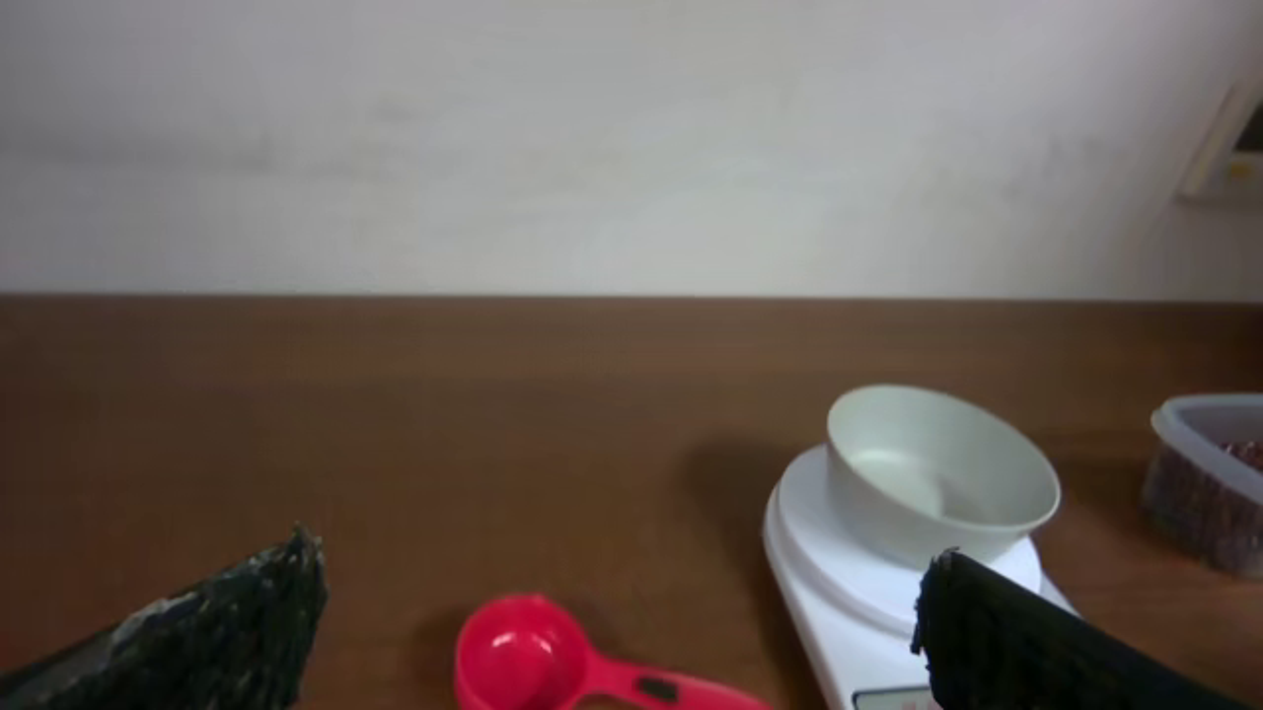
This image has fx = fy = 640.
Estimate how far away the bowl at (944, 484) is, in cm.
35.0
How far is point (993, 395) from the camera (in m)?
0.58
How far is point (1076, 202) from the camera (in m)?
0.73
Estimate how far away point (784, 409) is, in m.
0.52
